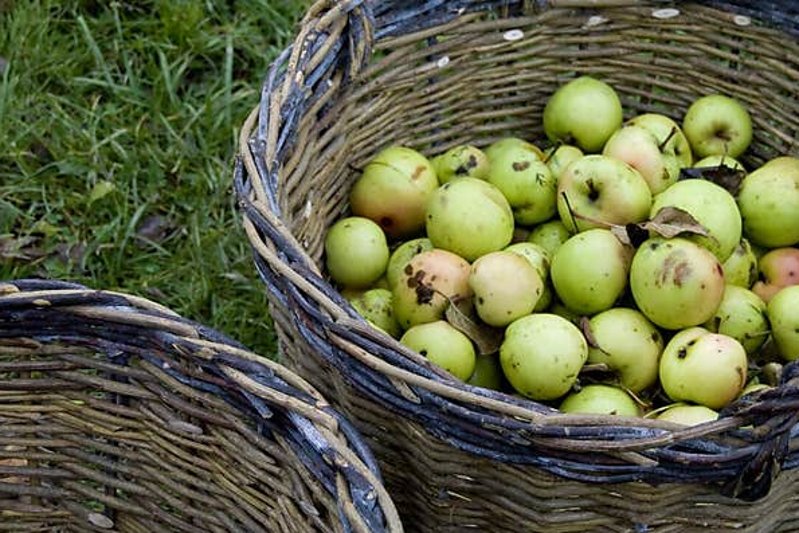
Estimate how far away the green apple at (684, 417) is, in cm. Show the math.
Endpoints: (652, 412), (718, 417)
True size ≈ 10.3 cm
Size in the image = √((718 − 652)² + (417 − 412)²) = 66 px
Focal length ≈ 1320 px
Depth = focal length × true size ÷ size in the image = 1320 × 10.3 ÷ 66 = 206.0 cm
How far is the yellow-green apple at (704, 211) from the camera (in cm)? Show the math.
Endpoints: (656, 196), (737, 247)
True size ≈ 17.5 cm
Size in the image = √((737 − 656)² + (247 − 196)²) = 96 px
Depth = focal length × true size ÷ size in the image = 1320 × 17.5 ÷ 96 = 240.6 cm
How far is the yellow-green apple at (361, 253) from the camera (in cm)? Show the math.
Endpoints: (356, 216), (356, 290)
True size ≈ 13.9 cm
Size in the image = 290 − 216 = 74 px
Depth = focal length × true size ÷ size in the image = 1320 × 13.9 ÷ 74 = 247.9 cm
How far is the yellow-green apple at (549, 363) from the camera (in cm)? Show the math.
Endpoints: (498, 357), (587, 357)
True size ≈ 14.4 cm
Size in the image = 587 − 498 = 89 px
Depth = focal length × true size ÷ size in the image = 1320 × 14.4 ÷ 89 = 213.6 cm
